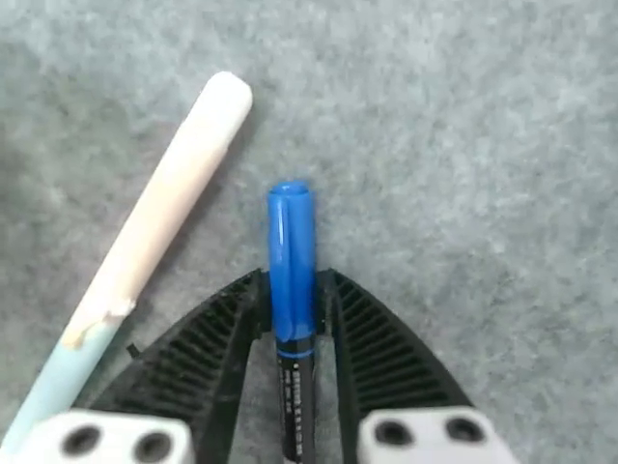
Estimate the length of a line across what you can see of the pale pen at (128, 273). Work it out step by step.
Physical span ≈ 1.2 cm
Edges: (104, 259), (146, 283)
Span in the image = sqrt((146 - 104)^2 + (283 - 259)^2) = 48 px
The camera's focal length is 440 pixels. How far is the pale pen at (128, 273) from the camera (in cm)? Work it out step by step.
Distance = focal length * physical span / span in the image = 440 * 1.2 / 48 = 11.0 cm
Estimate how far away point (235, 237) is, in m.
0.11
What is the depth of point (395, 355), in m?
0.09
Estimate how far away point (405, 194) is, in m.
0.10
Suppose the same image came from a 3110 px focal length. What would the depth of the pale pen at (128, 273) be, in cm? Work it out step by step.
Distance = focal length * physical span / span in the image = 3110 * 1.2 / 48 = 77.8 cm
